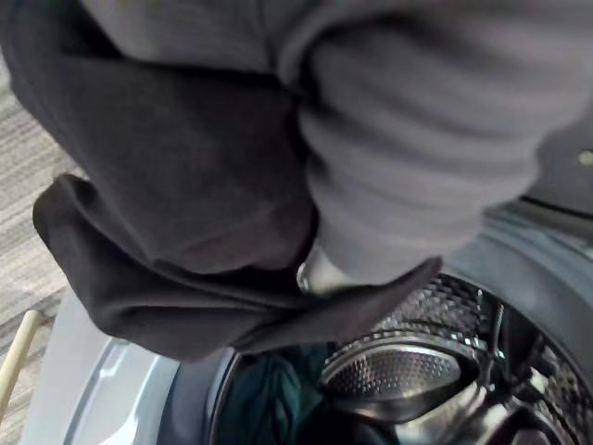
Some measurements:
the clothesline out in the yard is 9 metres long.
Prompt: the depth at the surface at (147, 184)? Answer in inches.
Response: ~2.8 in.

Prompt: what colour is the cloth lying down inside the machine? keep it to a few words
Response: dark teal green

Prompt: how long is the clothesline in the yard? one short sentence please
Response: the clothesline is 9 metres long.

Prompt: Let me check the distance from the black garment at (185, 233) to the surface at (150, 307). Answer in inches.
Response: ~1.6 in.

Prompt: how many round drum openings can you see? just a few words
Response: just one

Prompt: What is the distance between the camera and the black garment at (185, 233)? Answer in inches.
Response: ~2.9 in.

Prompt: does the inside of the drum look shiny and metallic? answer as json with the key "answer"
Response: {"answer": "yes"}

Prompt: Does the surface at (150, 307) sit beyond the 6 in mark from the camera?
Response: No.

